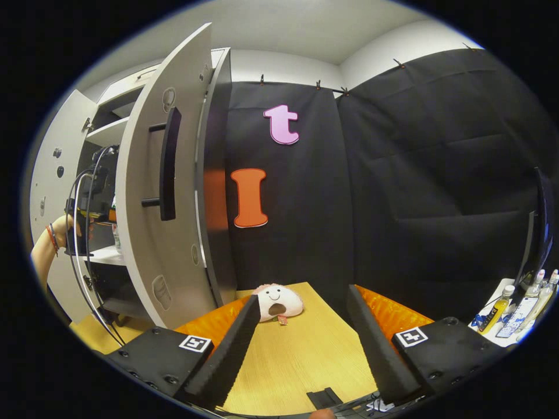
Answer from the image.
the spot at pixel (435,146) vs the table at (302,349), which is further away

The spot at pixel (435,146).

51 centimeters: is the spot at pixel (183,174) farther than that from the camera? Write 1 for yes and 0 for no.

0

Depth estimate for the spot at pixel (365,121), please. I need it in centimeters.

About 85.6 centimeters.

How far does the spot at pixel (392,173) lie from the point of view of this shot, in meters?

About 0.735 meters.

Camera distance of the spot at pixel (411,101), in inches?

About 21.8 inches.

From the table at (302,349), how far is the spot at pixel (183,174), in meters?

About 0.583 meters.

